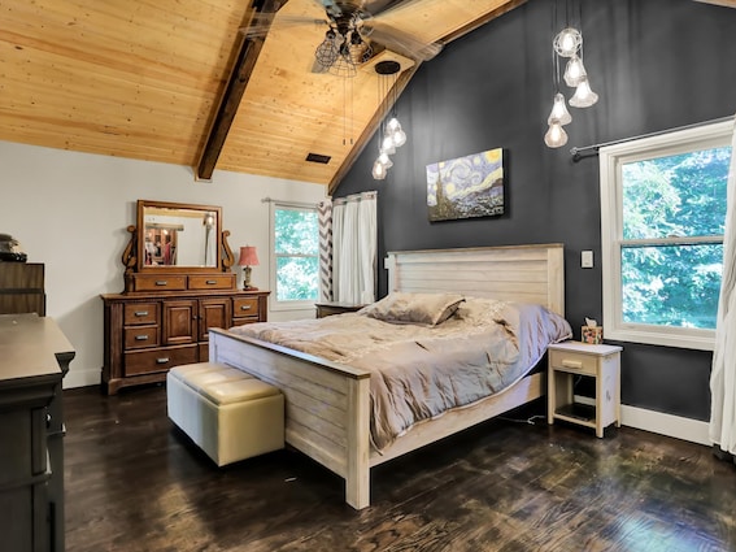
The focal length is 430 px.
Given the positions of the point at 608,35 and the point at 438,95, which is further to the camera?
the point at 438,95

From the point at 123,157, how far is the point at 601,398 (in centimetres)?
500

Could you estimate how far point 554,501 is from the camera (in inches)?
86.4

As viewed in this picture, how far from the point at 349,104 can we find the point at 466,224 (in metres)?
2.11

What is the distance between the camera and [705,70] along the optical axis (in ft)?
9.63

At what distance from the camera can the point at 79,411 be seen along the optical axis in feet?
11.5

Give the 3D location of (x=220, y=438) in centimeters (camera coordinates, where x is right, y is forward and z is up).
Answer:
(-85, 243, -93)

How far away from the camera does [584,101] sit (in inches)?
103

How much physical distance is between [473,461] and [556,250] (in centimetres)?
189

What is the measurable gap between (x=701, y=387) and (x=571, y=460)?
1108 millimetres

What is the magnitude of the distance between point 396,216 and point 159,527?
393cm

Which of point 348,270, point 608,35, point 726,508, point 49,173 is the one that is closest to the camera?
point 726,508

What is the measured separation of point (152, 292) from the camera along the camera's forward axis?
4486 millimetres

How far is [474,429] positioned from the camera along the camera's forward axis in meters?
3.23

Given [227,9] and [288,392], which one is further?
[227,9]

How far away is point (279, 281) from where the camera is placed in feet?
19.1

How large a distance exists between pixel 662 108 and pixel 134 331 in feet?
15.9

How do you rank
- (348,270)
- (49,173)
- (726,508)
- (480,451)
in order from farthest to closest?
(348,270) → (49,173) → (480,451) → (726,508)

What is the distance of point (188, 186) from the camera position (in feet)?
16.3

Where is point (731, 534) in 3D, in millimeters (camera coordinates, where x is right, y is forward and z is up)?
(1592, 1941, -1134)

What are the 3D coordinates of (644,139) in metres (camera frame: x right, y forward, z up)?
(1.99, 3.17, 0.98)

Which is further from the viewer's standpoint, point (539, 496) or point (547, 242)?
point (547, 242)

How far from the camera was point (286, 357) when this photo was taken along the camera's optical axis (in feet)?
8.63
